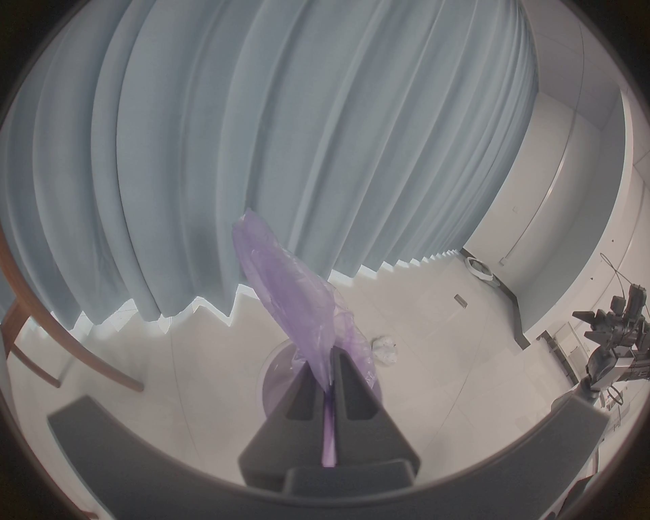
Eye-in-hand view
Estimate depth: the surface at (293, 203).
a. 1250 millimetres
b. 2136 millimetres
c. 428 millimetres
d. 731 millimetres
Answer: c
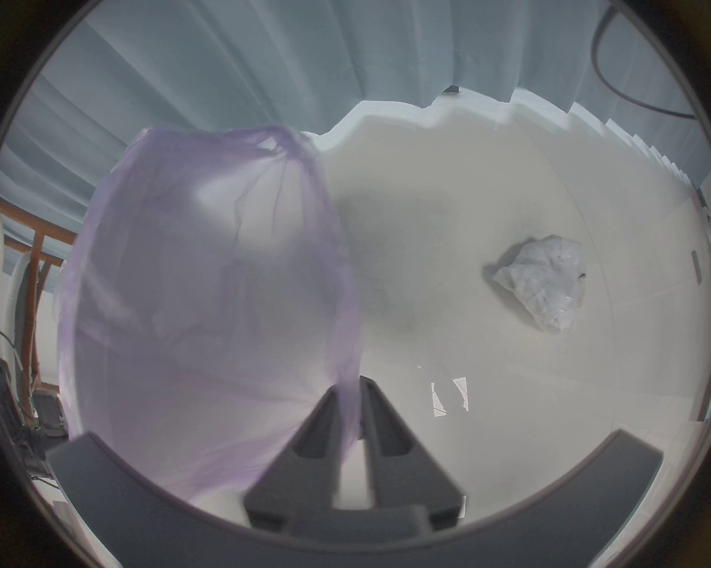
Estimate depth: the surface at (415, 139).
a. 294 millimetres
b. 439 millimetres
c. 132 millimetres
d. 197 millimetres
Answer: a
